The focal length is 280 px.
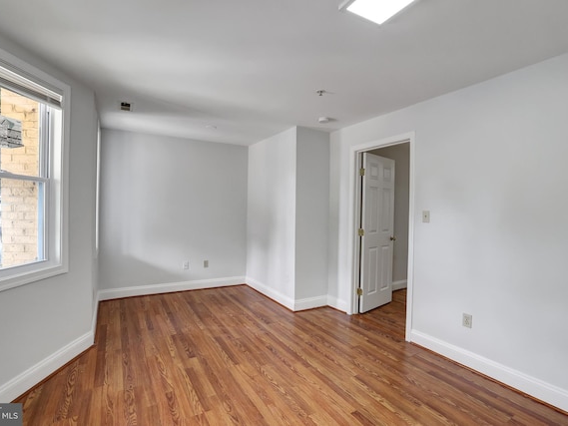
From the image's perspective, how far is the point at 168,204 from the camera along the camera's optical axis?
170 inches

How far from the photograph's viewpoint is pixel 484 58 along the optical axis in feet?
6.71

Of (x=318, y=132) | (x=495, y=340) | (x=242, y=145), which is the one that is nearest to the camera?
(x=495, y=340)

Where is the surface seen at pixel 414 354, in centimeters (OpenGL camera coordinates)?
(121, -132, -270)

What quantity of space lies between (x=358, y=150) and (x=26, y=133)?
10.6 feet

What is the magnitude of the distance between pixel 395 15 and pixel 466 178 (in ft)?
5.20

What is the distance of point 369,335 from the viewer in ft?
10.1

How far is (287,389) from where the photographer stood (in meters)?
2.10

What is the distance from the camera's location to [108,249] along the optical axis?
12.8 feet

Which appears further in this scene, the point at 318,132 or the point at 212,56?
the point at 318,132

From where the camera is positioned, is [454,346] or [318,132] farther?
[318,132]

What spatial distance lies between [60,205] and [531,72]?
12.3ft

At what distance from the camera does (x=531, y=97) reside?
7.11 ft

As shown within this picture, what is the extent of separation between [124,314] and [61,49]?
112 inches

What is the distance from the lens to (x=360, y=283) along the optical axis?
3697 millimetres

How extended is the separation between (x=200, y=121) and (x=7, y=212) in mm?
2182

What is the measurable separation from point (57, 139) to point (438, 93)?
3.30 m

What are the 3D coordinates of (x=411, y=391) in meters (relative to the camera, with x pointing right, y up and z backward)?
(0.94, -1.32, -2.14)

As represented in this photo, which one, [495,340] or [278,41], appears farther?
[495,340]

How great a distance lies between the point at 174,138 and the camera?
14.2ft

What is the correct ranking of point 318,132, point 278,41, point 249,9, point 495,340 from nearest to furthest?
point 249,9, point 278,41, point 495,340, point 318,132

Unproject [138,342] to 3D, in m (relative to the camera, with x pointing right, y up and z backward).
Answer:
(-1.43, -1.27, -2.72)

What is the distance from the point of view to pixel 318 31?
1.71 m
